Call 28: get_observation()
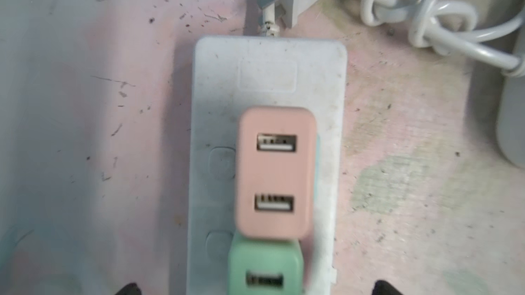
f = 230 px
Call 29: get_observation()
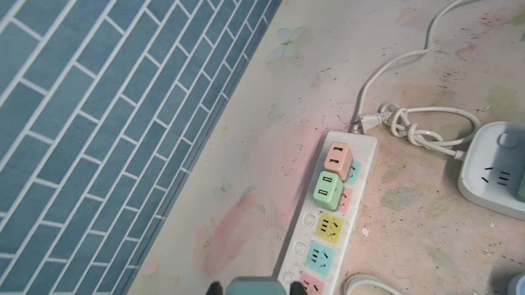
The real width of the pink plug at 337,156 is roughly 0.038 m.
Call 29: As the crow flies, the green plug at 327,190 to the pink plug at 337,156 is 0.047 m.
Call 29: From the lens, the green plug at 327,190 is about 0.316 m away.
